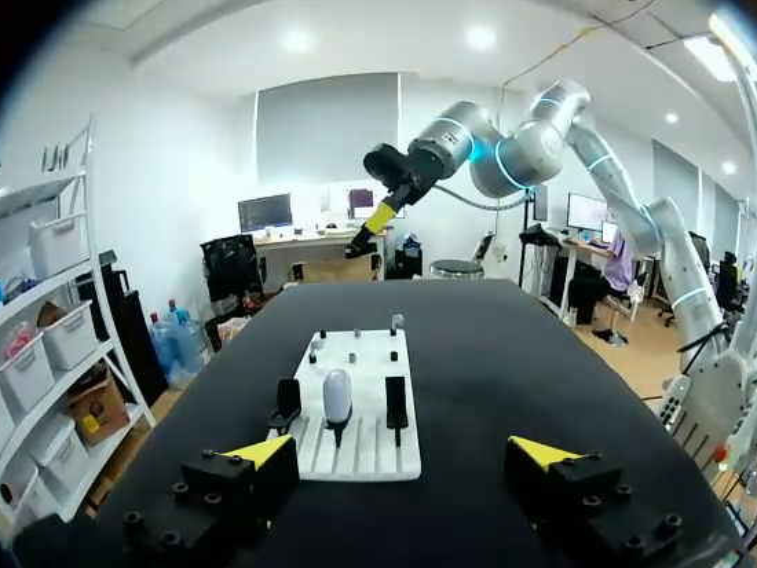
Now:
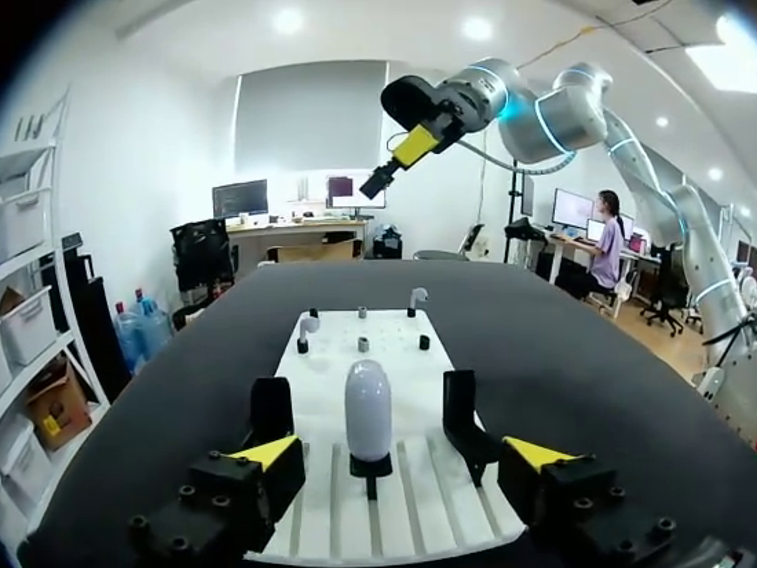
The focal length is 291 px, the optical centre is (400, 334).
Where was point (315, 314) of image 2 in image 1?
[324, 334]
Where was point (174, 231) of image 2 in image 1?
[203, 246]
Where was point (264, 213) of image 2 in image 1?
[289, 226]
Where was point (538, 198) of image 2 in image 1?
[552, 203]
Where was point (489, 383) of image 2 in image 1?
[435, 387]
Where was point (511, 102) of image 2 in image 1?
[477, 146]
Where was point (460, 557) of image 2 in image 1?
[379, 484]
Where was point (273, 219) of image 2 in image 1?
[297, 231]
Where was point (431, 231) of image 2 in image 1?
[449, 240]
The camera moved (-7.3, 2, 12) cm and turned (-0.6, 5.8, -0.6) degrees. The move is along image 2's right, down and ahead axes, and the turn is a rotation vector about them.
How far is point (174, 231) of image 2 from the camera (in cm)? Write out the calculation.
Match in image 1: (203, 246)
Lens distortion: too large to triangulate
Estimated depth ≈ 144.9 cm
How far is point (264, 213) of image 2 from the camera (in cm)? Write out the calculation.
Match in image 1: (289, 226)
Lens distortion: too large to triangulate
Estimated depth ≈ 231.5 cm
